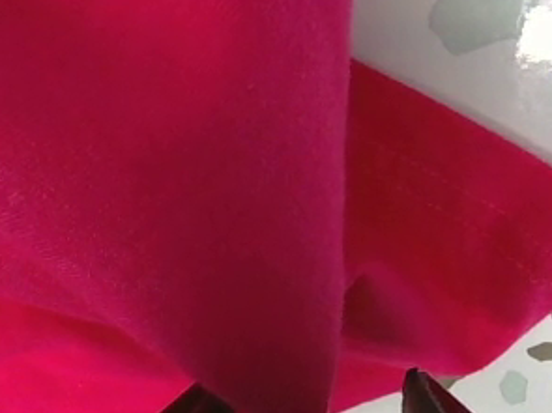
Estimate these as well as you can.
Camera-to-spot at pixel column 315, row 391 range (millimeters)? Answer: It's roughly 136 millimeters from the lens.
What's the range from the camera to the spot at pixel column 539, row 385 (millimeters)? Answer: It's roughly 178 millimeters from the lens.
Guess how far the spot at pixel column 304, row 176 is from the lens. (Unit: millimeters) Answer: I'd say 118 millimeters.
Estimate the camera's range to the spot at pixel column 493, row 288. (Unit: millimeters) Answer: About 157 millimeters from the camera.
which is deeper the spot at pixel column 313, row 23 or the spot at pixel column 350, row 146 Answer: The spot at pixel column 350, row 146 is more distant.
I need the actual distance from the spot at pixel column 493, row 288 to the spot at pixel column 539, row 385, not the on-screen one. (Unit: millimeters) Answer: Looks like 39 millimeters.
What depth does the camera see the spot at pixel column 347, row 45 at (millimeters)? Answer: I'd say 120 millimeters.
